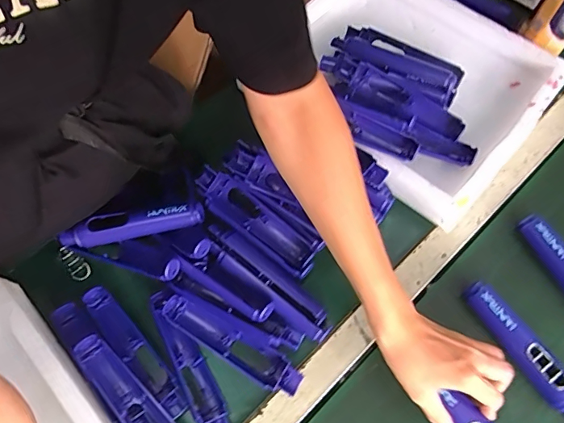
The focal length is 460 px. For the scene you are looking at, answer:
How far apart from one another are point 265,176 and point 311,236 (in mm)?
92

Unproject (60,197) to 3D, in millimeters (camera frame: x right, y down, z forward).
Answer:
(-231, -15, 480)

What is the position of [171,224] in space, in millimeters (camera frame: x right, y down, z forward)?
(-133, 16, 553)

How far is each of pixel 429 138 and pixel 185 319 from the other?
1.267 feet

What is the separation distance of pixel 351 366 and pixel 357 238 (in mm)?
196

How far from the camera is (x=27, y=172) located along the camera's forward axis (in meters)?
0.43

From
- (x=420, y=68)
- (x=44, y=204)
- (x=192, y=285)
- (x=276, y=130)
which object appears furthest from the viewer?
(x=420, y=68)

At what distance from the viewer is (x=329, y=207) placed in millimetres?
402

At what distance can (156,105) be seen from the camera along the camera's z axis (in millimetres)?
554

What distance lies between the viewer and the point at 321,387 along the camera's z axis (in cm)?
52.0

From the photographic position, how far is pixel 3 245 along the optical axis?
46.6 cm

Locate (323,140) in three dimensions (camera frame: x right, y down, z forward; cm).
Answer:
(3.5, -6.0, 39.2)

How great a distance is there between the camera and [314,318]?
517 mm

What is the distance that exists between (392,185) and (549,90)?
253 millimetres

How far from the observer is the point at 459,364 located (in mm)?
423

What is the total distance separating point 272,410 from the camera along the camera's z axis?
1.660ft

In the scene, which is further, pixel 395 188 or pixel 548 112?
pixel 548 112

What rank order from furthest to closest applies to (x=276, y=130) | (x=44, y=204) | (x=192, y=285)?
1. (x=192, y=285)
2. (x=44, y=204)
3. (x=276, y=130)

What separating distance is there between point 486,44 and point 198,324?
559mm

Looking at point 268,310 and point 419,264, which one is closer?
point 268,310

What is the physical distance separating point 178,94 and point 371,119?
252 mm

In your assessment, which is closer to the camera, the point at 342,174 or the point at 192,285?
the point at 342,174

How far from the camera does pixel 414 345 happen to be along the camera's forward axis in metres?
0.42
